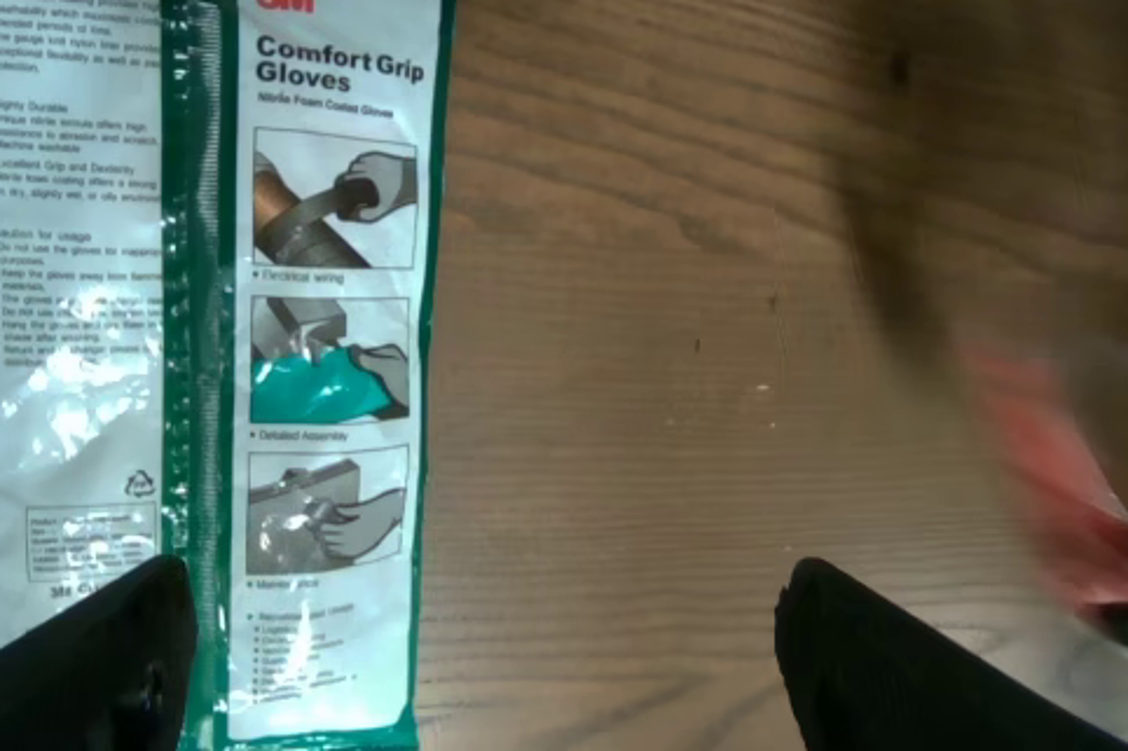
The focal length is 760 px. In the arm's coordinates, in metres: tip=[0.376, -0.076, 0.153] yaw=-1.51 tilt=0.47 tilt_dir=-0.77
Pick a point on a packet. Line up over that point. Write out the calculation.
Packet: pixel (197, 52)
Spot straight below the gripper: (309, 377)
Error right in the image ≈ -0.028 m
Error up in the image ≈ 0.092 m
Image right, in the arm's axes = (cos(yaw), sin(yaw)) = (cos(-1.51), sin(-1.51)) = (0.061, -0.998)
Image up, in the arm's axes = (-sin(yaw), cos(yaw)) = (0.998, 0.061)
Move = error right × image right + error up × image up = -0.028 × (0.061, -0.998) + 0.092 × (0.998, 0.061) = (0.090, 0.034) m
Goal = tip + move = (0.376, -0.076) + (0.090, 0.034) = (0.466, -0.042) m
Length of the move = √(0.090² + 0.034²) = 0.096 m
Lined up before the move (within 0.02 m)? 0.096 ≥ 0.02, so no
